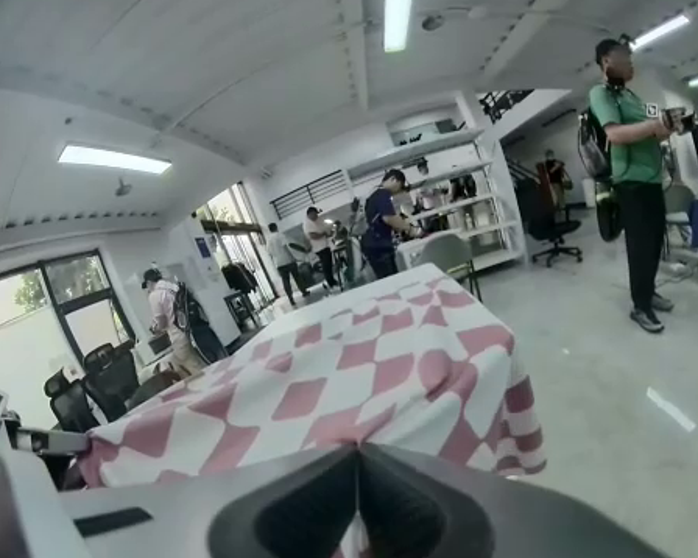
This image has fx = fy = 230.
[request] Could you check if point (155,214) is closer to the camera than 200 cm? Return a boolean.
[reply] false
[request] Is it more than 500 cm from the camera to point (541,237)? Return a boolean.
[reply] false
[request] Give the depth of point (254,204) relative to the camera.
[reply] 632 cm
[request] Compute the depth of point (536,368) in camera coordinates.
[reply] 103 cm
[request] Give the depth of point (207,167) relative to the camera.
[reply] 314 cm
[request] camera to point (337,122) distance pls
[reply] 328 cm
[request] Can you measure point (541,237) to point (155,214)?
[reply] 585 cm
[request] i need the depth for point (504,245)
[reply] 325 cm
